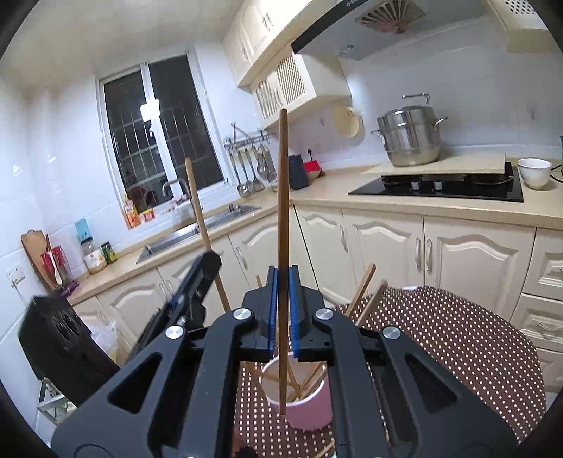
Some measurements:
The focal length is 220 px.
closest to lens, the black hob located at (436, 186) or the wall rack located at (247, 141) ... black hob
closest to lens, pixel (227, 158) or pixel (371, 203) ... pixel (371, 203)
closest to lens, pixel (293, 123) or the steel steamer pot located at (408, 137) ... steel steamer pot located at (408, 137)
closest to lens, pixel (321, 199) or pixel (301, 107) ... pixel (321, 199)
